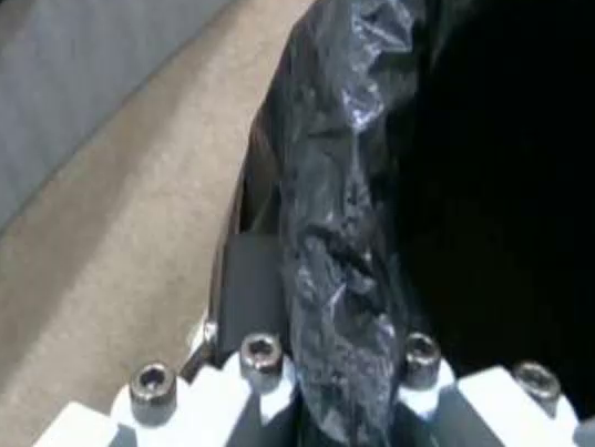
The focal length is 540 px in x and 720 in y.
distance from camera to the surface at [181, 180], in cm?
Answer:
58.1 cm
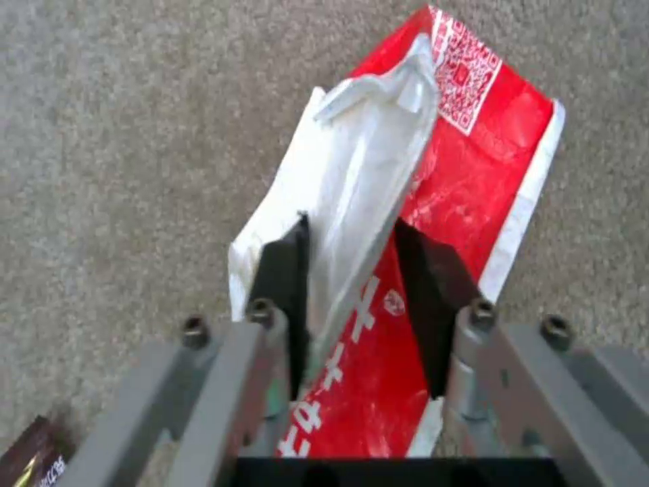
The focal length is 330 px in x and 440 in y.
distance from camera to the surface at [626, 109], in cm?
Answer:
14.2 cm
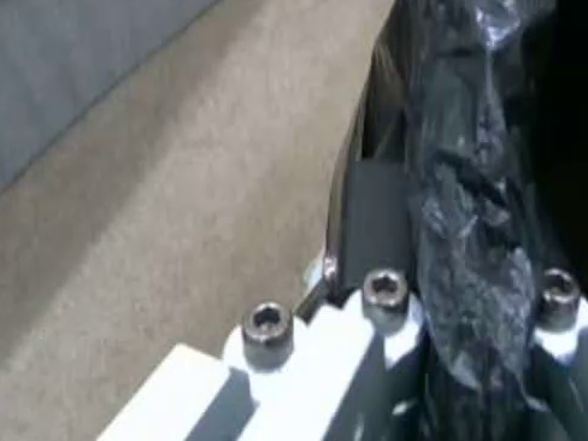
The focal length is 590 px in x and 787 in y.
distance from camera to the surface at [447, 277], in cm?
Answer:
9.6 cm
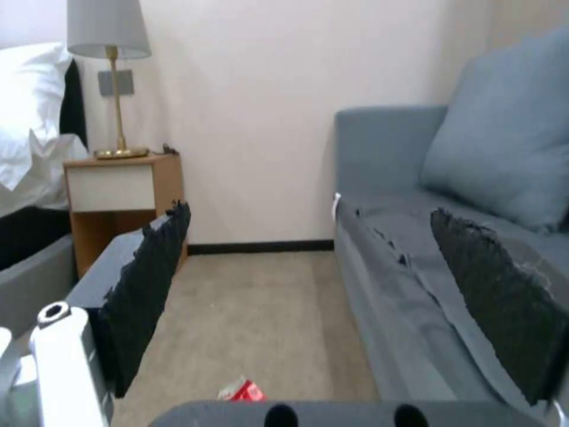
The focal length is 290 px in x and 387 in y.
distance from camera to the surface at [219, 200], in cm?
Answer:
160.3 cm
